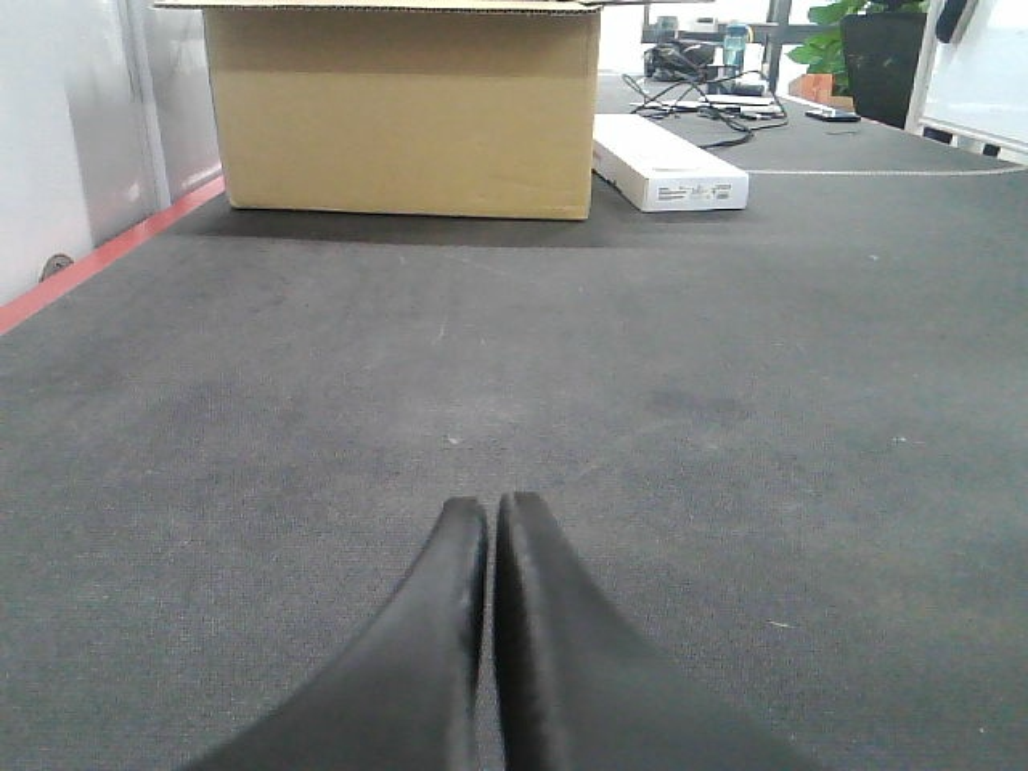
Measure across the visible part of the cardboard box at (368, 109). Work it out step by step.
Physical size ~ 45.2 cm
Opposite edges: (216, 109), (593, 109)
Apparent size = 593 - 216 = 377 px
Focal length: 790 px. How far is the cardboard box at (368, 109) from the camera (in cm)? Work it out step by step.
Distance from the camera = focal length * physical size / apparent size = 790 * 45.2 / 377 = 94.7 cm
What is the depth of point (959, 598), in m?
0.36
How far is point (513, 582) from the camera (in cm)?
10.0
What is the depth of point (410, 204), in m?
0.99
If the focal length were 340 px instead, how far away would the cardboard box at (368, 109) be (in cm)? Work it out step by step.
Distance from the camera = focal length * physical size / apparent size = 340 * 45.2 / 377 = 40.8 cm
